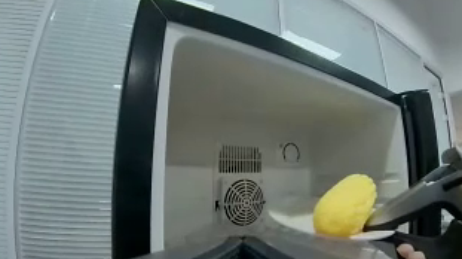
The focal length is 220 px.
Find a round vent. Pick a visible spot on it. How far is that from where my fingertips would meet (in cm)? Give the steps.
Where the fingertips would meet: pixel (257, 233), depth: about 11.0 cm
Round vent: pixel (244, 203), depth: about 36.5 cm
Forward = object depth - fingertip depth = 36.5 - 11.0 = 25.5 cm
Right of the fingertips: about -0.4 cm
Down from the fingertips: about 6.9 cm
Total distance = sqrt(forward^2 + right^2 + down^2) = sqrt(25.5^2 + (-0.4)^2 + 6.9^2) = 26.4 cm
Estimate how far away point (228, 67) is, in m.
0.186
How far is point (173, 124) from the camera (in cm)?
32.6
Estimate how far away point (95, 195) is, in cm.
63.1
